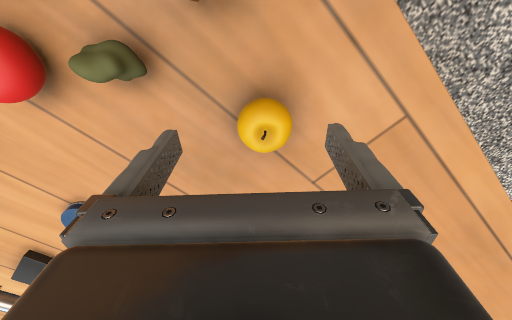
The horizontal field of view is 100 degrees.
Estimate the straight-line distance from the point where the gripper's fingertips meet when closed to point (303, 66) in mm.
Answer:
95

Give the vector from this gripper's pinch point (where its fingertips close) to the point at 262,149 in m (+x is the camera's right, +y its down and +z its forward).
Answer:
(0.009, 0.006, 0.048)

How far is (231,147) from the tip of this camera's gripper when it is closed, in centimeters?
9.4

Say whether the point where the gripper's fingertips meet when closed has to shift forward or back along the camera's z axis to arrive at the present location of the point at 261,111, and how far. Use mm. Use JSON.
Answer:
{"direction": "forward", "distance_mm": 27}

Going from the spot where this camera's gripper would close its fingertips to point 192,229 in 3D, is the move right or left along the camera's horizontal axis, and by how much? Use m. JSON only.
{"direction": "left", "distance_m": 0.017}

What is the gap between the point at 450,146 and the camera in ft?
0.823

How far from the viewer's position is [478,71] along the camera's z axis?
1.021m

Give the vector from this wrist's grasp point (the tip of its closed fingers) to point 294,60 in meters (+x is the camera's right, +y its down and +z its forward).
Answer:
(0.039, -0.077, 0.037)

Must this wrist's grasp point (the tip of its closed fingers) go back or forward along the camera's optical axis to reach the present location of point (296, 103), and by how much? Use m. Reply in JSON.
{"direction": "forward", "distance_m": 0.060}

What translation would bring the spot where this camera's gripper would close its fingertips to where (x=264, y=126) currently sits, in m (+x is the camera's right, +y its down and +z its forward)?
(0.011, -0.014, 0.035)

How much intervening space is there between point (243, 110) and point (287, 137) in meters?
0.049

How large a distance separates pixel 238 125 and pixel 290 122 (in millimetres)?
49

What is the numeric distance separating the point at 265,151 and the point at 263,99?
0.050 metres

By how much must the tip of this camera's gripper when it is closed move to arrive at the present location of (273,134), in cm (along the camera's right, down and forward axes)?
(1.9, -0.8, 4.1)

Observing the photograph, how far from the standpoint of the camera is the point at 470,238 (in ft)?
1.135

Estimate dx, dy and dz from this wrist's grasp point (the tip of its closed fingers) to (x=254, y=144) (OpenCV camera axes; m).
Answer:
(0.001, 0.002, 0.045)

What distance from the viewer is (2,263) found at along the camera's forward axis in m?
0.394

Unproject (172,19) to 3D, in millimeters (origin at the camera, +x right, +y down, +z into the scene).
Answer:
(-71, -120, 183)

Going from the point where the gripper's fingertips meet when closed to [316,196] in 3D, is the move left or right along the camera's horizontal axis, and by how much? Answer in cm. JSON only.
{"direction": "right", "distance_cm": 2.4}

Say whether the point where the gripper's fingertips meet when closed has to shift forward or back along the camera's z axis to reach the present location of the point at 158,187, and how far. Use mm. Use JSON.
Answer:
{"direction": "back", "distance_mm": 36}
